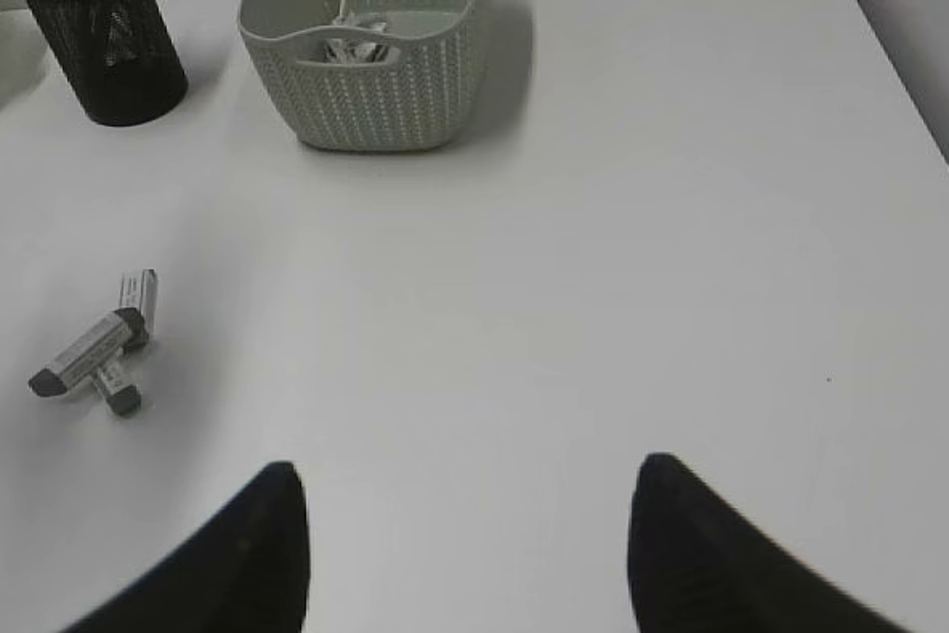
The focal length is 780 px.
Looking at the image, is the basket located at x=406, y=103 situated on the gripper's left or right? left
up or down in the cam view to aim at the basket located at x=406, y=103 up
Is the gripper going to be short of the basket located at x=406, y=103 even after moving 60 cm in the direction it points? No.
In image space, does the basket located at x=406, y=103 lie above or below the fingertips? Above.
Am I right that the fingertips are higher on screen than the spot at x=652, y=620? Yes.
